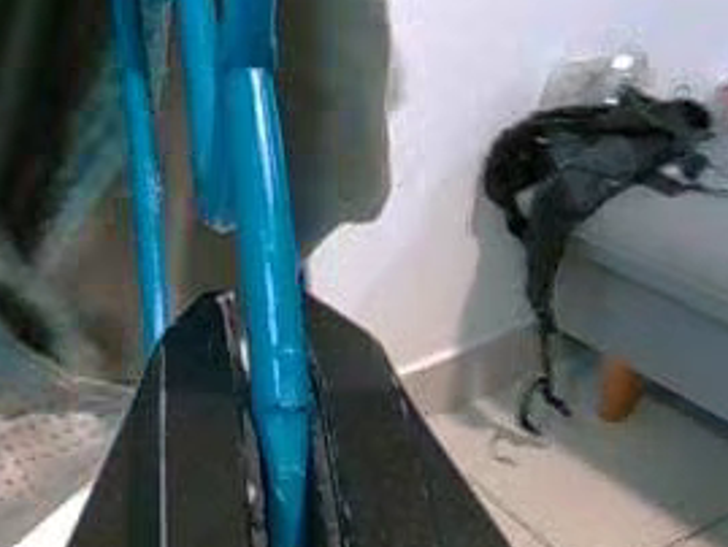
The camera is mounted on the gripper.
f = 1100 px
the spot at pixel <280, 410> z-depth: 8.1 cm.
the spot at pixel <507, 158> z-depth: 129.8 cm.
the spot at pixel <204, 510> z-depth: 7.3 cm.
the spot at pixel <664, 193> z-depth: 121.2 cm.
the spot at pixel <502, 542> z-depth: 7.9 cm.
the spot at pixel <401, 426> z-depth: 8.4 cm.
